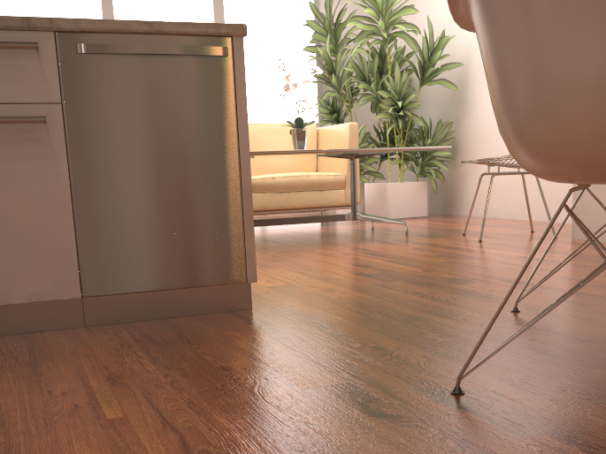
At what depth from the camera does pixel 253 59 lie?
7847mm

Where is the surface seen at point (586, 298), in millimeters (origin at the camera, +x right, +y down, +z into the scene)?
(927, 233, 2513)

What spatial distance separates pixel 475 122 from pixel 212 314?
4580 mm

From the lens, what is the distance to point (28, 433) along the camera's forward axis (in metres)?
1.40

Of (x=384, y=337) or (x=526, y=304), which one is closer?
(x=384, y=337)

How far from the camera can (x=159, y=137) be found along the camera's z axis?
96.1 inches

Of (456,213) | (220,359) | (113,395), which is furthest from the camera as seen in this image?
(456,213)

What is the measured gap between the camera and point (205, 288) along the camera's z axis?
2537 mm

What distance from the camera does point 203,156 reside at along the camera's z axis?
2493 millimetres

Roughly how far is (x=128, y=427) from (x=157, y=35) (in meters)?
1.39

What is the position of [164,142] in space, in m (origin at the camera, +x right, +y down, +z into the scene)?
(-0.42, -0.25, 2.45)

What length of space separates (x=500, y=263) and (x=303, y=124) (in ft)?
6.63

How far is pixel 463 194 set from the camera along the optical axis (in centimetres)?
684

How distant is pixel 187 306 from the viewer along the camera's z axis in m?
2.52

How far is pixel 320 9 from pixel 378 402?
7037 millimetres

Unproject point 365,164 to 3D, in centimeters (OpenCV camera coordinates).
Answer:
(58, -56, 726)

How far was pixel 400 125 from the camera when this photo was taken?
6.53 metres

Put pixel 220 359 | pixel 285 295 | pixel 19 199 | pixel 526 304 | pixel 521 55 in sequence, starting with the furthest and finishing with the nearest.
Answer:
pixel 285 295 → pixel 526 304 → pixel 19 199 → pixel 220 359 → pixel 521 55

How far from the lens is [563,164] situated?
125cm

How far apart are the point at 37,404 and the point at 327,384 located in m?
0.60

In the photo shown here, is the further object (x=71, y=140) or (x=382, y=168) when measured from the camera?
(x=382, y=168)

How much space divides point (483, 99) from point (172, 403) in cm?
542
